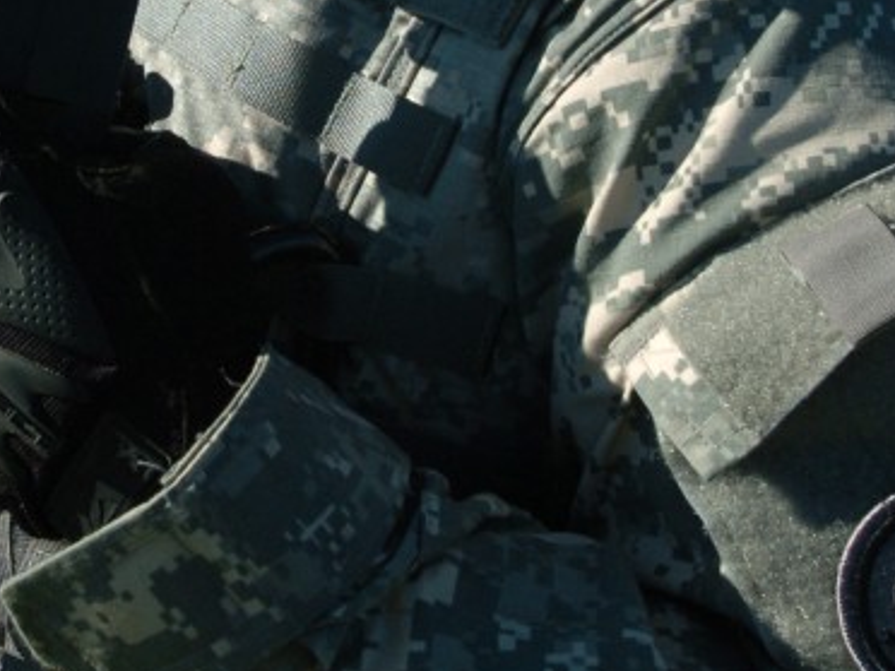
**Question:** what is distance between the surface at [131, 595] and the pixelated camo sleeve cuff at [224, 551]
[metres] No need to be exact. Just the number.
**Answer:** 0.03

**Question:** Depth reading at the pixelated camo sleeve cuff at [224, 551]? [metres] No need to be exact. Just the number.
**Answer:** 0.87

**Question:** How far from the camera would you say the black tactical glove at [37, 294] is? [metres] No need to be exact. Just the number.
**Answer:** 0.89

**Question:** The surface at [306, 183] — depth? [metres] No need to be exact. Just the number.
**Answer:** 0.99

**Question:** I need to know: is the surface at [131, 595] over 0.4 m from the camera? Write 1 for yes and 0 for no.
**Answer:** 1

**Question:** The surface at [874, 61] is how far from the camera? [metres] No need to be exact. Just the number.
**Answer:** 0.90

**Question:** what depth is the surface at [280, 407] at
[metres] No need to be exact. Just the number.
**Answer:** 0.89

